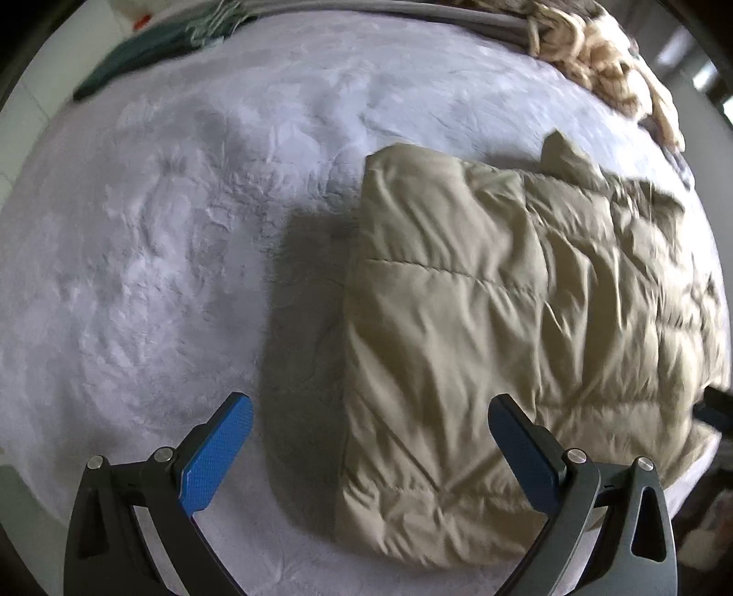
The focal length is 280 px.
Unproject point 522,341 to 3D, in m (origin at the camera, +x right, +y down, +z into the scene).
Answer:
(0.077, 0.013, 0.123)

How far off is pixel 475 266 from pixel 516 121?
0.259 m

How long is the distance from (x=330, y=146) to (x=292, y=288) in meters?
0.130

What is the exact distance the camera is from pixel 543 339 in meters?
0.123

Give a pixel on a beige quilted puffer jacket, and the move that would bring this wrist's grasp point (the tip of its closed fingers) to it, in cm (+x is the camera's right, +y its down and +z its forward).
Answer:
(504,321), offset (6.7, -3.2, -0.6)

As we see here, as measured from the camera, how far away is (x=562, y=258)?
0.130 meters

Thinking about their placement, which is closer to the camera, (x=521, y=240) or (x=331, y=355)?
(x=521, y=240)

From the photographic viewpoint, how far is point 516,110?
0.784 ft

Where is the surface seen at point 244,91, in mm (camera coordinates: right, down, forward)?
(-133, -244, 214)

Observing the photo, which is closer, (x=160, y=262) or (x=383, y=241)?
(x=383, y=241)

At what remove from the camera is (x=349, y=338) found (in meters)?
0.128

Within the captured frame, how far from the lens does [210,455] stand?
7.1 cm

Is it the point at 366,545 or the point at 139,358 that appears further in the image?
the point at 139,358

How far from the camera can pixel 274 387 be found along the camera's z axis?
0.166m

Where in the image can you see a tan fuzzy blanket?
(609,64)

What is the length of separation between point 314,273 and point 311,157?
4.17 inches

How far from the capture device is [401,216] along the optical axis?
5.30 inches

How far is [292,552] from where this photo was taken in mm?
135

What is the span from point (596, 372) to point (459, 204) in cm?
12.3

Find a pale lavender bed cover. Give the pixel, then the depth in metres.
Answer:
(161, 252), 0.177 metres
